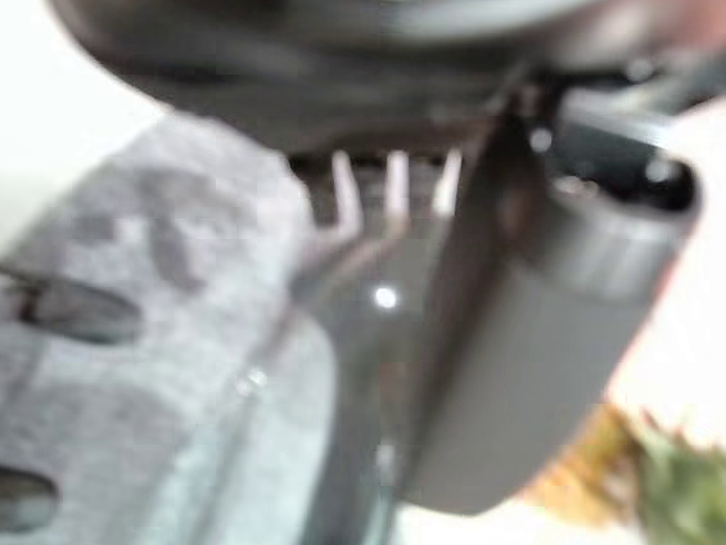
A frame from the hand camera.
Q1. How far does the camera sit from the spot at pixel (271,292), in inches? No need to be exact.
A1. The spot at pixel (271,292) sits about 23 inches away.

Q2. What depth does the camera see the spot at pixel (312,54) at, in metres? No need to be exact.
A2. Roughly 0.05 metres from the viewpoint.

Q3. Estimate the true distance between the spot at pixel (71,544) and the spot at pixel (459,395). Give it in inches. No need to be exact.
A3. They're about 26 inches apart.

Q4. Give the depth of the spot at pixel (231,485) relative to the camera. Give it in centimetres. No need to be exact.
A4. About 23 centimetres.

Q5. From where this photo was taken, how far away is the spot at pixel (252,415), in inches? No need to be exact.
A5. The spot at pixel (252,415) sits about 9 inches away.

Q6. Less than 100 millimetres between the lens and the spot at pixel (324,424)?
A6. no

